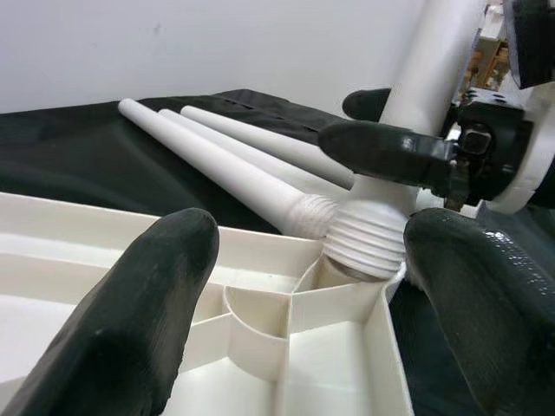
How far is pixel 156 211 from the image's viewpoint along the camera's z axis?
0.959 feet

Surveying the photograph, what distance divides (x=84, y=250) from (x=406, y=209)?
8.25 inches

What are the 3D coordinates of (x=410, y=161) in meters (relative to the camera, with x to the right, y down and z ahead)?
(0.064, -0.023, 0.176)

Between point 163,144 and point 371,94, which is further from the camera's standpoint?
point 163,144

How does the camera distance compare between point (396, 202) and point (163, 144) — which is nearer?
point (396, 202)

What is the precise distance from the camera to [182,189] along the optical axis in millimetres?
329

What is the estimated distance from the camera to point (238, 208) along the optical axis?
0.311m

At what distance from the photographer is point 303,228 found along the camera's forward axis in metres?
0.249

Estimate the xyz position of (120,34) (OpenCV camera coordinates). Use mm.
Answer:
(-235, -251, 507)

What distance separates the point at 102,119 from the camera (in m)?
0.474

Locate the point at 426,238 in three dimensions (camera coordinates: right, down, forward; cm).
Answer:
(3.6, 0.8, 8.9)

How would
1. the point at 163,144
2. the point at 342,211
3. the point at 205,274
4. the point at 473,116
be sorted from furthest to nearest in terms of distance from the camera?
1. the point at 163,144
2. the point at 342,211
3. the point at 473,116
4. the point at 205,274

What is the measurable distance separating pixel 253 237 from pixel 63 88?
16.01 inches

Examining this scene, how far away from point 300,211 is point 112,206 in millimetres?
158

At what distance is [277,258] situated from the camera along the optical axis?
0.234 metres

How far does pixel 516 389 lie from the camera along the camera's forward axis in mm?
60

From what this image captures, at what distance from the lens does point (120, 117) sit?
1.587ft

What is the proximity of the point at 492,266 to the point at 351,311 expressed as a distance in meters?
0.146

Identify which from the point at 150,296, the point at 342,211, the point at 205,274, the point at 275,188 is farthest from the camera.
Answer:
the point at 275,188

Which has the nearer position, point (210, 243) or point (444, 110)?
point (210, 243)

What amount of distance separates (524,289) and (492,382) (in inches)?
0.74

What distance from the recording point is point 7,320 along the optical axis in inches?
7.32
